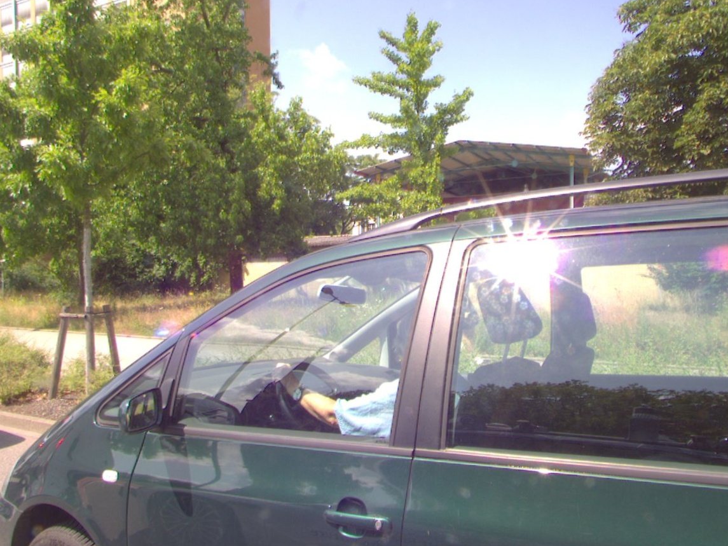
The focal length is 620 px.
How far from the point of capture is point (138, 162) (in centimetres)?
818

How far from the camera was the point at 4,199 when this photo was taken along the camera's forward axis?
18319 millimetres

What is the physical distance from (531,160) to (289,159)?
99.7ft

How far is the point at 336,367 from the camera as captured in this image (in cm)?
342

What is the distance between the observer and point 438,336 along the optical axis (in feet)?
6.90

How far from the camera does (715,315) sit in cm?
138

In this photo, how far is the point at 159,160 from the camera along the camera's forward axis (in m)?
8.59

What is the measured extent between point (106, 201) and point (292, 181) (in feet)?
46.5

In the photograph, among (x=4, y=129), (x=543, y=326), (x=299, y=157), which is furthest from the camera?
(x=299, y=157)

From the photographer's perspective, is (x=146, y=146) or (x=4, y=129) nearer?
(x=4, y=129)

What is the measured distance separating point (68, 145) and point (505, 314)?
656cm

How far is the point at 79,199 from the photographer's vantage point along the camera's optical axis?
7408 millimetres

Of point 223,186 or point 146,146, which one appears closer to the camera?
point 146,146

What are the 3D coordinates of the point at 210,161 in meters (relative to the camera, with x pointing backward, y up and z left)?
(-8.99, 1.54, 2.21)

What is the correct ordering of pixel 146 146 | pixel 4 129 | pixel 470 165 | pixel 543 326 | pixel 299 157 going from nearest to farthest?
pixel 543 326
pixel 4 129
pixel 146 146
pixel 299 157
pixel 470 165

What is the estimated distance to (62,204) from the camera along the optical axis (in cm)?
767

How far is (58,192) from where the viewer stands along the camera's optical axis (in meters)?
7.46

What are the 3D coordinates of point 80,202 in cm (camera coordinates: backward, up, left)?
(-743, 81, 338)

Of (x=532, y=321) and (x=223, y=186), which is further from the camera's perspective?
(x=223, y=186)

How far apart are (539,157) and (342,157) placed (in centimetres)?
3031

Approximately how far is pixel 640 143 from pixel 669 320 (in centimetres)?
1602

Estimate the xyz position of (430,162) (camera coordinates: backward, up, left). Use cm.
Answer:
(-1664, 281, -177)

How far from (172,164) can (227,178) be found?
36.0 ft
